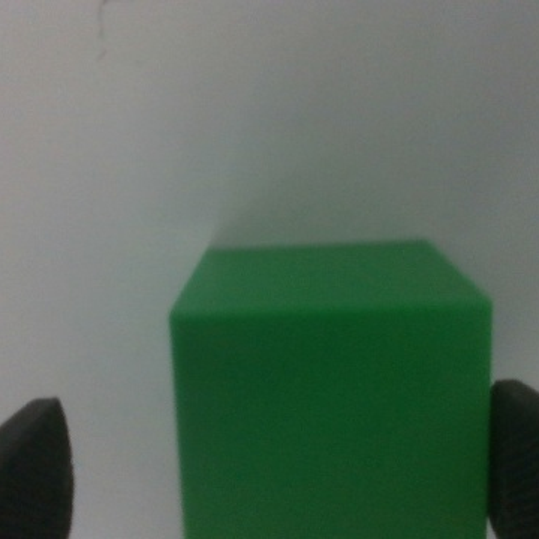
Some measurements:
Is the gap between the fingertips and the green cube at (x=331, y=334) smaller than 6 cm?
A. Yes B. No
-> A
